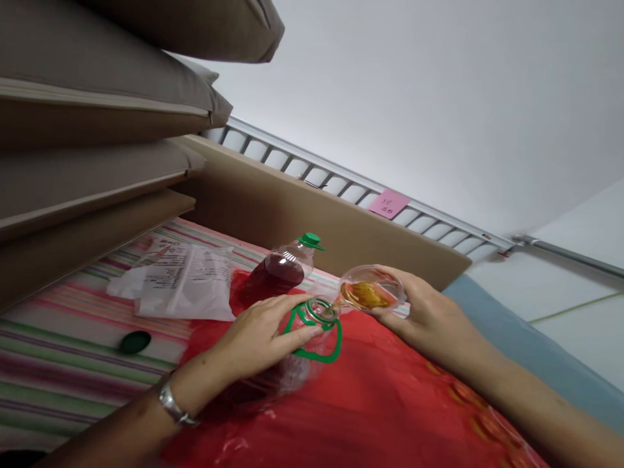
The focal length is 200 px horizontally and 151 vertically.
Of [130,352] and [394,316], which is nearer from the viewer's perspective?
[394,316]

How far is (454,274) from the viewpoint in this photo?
3.592 ft

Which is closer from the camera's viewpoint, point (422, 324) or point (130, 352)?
point (422, 324)

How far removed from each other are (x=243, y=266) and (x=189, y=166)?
418 millimetres

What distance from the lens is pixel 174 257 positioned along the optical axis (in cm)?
47.2

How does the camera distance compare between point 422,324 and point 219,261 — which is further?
point 219,261

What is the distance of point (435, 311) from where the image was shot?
0.20 m

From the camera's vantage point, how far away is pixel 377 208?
100.1 cm

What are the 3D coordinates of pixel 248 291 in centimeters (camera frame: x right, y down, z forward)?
(-16.4, 19.4, 50.4)

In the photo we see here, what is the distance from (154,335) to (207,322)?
0.09 meters

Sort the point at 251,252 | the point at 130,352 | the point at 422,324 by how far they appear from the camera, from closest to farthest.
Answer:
the point at 422,324
the point at 130,352
the point at 251,252

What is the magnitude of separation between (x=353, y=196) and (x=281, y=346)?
2.960ft

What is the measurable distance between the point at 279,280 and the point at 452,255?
89.8 centimetres

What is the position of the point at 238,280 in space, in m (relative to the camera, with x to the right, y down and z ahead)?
(-0.215, 0.179, 0.571)

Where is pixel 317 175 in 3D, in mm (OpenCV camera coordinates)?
(21, -343, 916)

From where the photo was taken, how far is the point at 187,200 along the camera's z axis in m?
0.61

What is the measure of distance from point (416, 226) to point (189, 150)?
3.435 feet

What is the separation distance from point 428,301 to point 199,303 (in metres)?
0.41

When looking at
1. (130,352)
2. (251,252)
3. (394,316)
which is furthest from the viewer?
(251,252)

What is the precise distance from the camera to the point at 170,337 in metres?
0.34

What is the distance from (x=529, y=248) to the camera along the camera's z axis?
123.3cm

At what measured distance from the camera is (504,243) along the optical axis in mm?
1240

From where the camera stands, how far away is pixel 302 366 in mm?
237
